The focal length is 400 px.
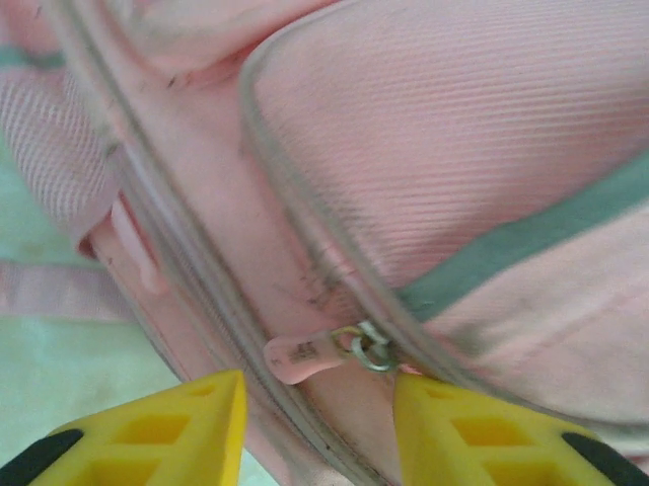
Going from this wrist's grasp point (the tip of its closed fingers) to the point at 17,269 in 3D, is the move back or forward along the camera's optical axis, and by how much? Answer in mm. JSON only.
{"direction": "forward", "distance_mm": 108}

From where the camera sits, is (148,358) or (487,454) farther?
(148,358)

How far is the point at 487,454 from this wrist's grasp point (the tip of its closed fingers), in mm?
42

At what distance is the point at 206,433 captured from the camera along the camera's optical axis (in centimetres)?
6.5

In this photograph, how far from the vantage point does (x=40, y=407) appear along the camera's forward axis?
0.624ft

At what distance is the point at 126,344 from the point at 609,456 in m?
0.202

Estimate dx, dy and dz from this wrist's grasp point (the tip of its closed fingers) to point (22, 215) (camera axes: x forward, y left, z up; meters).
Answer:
(0.114, 0.157, 0.051)

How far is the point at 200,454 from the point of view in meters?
0.062

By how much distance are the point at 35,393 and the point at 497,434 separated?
0.211 m

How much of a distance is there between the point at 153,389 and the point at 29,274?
87mm

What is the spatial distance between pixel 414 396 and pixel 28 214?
0.220 metres

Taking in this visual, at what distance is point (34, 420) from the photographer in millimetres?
189

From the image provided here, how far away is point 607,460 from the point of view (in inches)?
2.26

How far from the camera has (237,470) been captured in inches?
3.47

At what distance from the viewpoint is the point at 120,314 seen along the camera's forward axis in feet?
0.669

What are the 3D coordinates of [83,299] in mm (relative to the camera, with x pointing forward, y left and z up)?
(203, 120, -27)

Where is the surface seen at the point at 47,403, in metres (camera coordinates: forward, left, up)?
(0.191, 0.131, -0.076)

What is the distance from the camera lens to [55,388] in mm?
193

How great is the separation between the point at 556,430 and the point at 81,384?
0.679ft

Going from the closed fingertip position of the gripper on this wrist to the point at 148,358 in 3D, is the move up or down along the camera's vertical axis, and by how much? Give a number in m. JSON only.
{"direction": "down", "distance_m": 0.023}

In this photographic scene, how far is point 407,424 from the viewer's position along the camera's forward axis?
84 millimetres

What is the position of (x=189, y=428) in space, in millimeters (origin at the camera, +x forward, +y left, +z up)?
(66, 21, -31)

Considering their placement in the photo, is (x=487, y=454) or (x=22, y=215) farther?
(x=22, y=215)

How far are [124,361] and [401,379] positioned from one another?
0.538 feet
